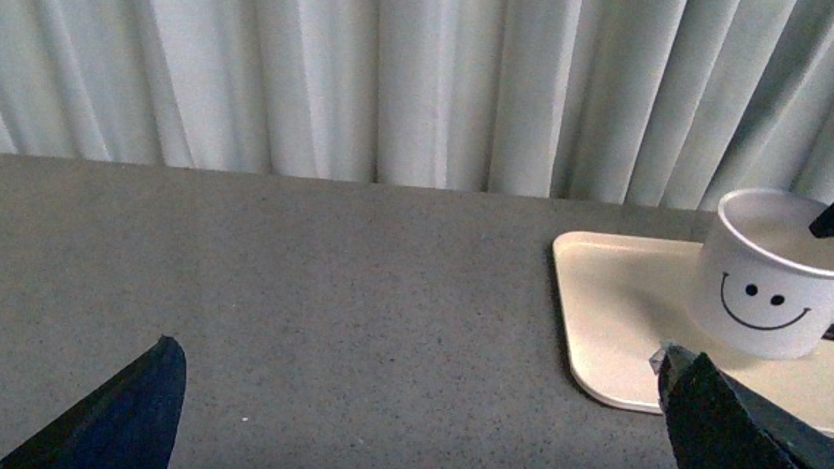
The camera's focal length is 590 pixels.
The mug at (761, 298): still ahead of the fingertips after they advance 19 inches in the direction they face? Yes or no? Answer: no
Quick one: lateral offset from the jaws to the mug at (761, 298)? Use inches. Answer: For the mug at (761, 298): 9.6 inches to the right.
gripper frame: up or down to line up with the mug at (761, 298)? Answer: For pointing at the mug at (761, 298), the required vertical shift in the gripper's frame is down.
